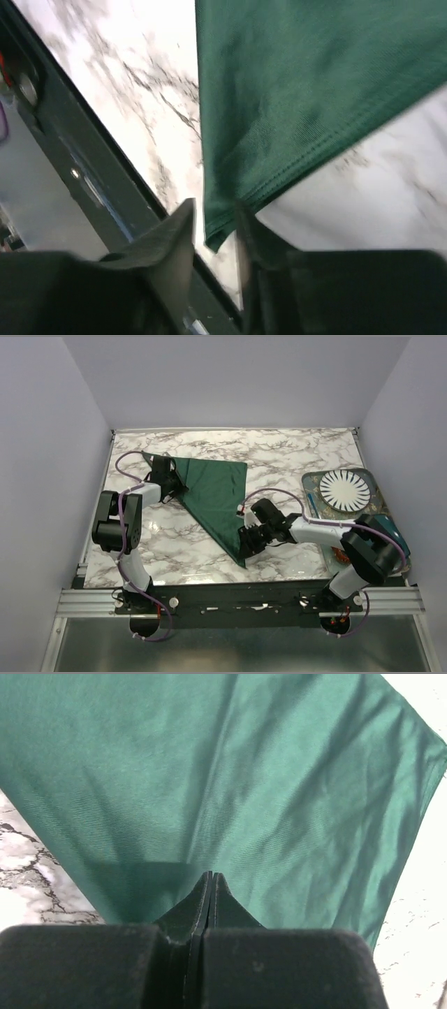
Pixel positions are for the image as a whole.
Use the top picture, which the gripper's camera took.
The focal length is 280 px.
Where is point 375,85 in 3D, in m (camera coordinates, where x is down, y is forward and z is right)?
(-0.032, 0.104, 0.057)

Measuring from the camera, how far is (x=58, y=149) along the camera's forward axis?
31.1 centimetres

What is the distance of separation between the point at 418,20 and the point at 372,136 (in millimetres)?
42

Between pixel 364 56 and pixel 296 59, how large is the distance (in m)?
0.027

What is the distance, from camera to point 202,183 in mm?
186

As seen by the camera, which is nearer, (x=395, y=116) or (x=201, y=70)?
(x=395, y=116)

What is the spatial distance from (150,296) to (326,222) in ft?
0.337

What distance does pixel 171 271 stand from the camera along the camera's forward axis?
84 millimetres

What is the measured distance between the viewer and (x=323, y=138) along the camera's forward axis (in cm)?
12.2

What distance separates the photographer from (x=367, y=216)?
0.125 meters

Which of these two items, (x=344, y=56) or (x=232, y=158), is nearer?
(x=344, y=56)

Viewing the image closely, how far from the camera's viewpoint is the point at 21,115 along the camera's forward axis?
345 mm

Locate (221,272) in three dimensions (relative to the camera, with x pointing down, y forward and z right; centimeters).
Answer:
(7.8, 20.7, -0.3)

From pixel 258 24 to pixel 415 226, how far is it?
11.0 centimetres

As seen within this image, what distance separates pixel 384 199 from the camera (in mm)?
118

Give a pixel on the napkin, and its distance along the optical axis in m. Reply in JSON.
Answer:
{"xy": [294, 84], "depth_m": 0.121}

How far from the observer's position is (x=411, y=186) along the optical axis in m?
0.110

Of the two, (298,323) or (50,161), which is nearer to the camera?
(298,323)
